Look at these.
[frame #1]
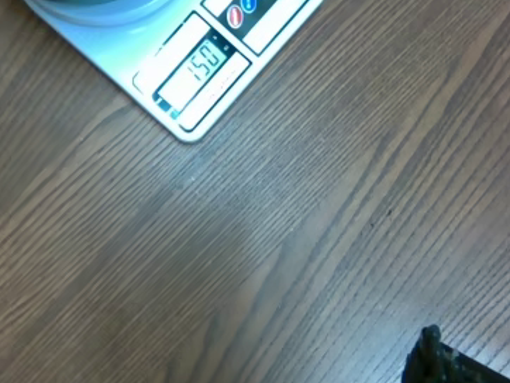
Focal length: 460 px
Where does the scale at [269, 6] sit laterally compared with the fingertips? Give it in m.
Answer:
right 0.054 m
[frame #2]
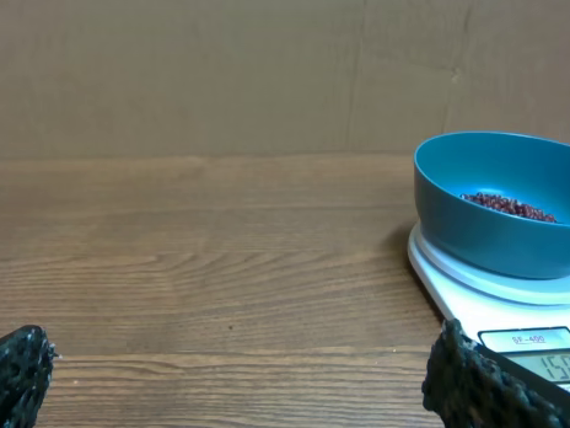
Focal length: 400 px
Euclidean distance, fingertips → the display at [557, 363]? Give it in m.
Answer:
0.279 m
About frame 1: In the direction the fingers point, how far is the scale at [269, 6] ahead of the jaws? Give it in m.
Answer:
0.278 m
